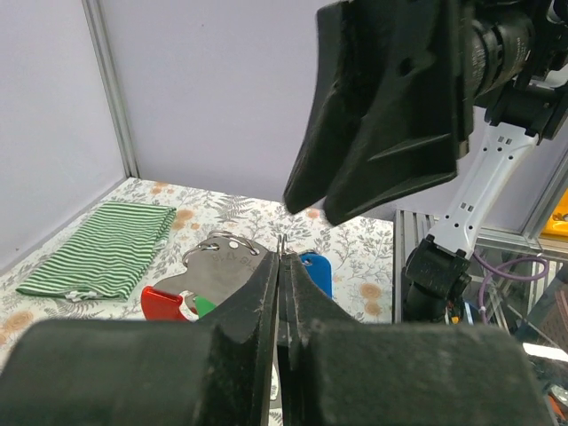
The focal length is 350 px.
[request] How far is the spot at (67,293) from me, looking through this camera? Round it.
[reply] 58 cm
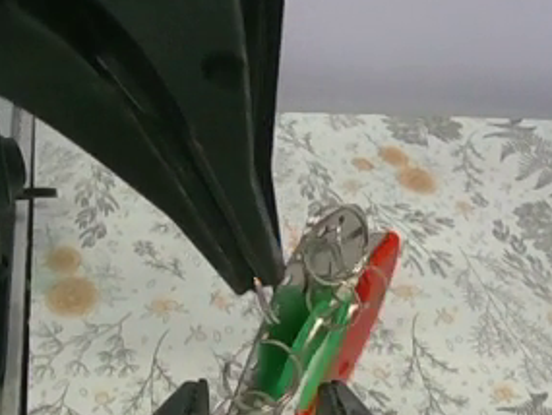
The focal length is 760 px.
[request] How far is the spot at (188,97) from me, looking through this camera? Round it.
[reply] 15 cm
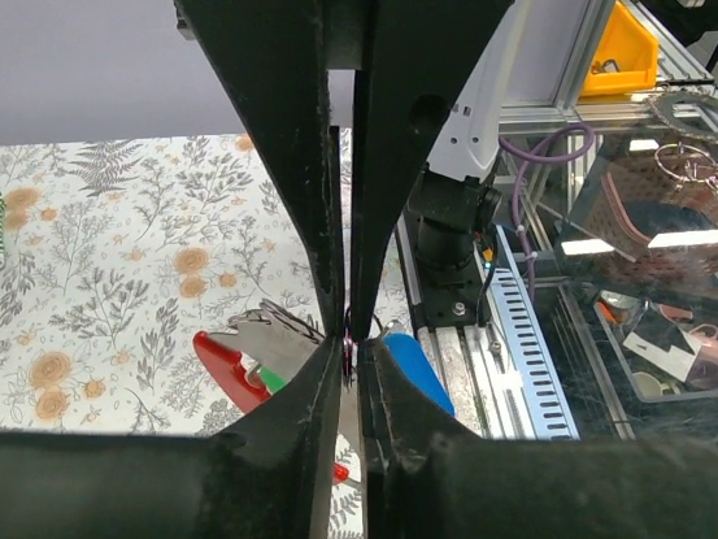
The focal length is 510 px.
[request] How far is the spot at (443,431) from me, looking through this camera? Round it.
[reply] 8 cm
